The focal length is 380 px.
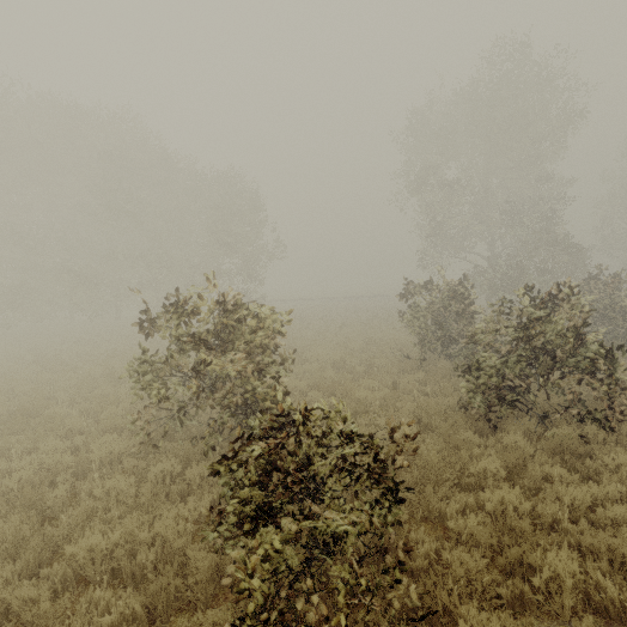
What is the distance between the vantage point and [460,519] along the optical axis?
17.5ft

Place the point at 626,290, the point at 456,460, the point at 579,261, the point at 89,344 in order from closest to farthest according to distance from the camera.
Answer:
the point at 456,460 < the point at 626,290 < the point at 89,344 < the point at 579,261

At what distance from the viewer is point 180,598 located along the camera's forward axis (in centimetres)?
456

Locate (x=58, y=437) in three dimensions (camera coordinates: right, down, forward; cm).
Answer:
(-593, 285, 895)

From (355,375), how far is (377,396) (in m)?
3.12

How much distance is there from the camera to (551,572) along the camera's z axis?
4.39 metres

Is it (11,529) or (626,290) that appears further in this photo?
(626,290)

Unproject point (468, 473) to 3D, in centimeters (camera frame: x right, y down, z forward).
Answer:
(270, 277, 686)

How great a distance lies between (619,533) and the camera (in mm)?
5524

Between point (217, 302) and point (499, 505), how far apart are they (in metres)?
5.30

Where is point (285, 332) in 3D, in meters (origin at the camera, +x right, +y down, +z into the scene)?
(-0.57, 0.35, 7.57)

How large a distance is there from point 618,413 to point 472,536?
5153 millimetres

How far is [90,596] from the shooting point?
15.3 feet

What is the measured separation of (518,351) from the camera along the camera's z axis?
326 inches

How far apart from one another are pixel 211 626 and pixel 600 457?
694 centimetres

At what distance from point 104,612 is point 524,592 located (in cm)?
474

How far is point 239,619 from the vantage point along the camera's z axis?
148 inches

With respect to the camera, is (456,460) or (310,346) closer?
(456,460)

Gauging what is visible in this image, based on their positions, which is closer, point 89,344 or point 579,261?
point 89,344

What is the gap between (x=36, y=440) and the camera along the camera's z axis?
28.6ft

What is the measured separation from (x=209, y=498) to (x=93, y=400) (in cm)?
646

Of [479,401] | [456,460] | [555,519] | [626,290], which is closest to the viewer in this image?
[555,519]

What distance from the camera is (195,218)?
31083mm
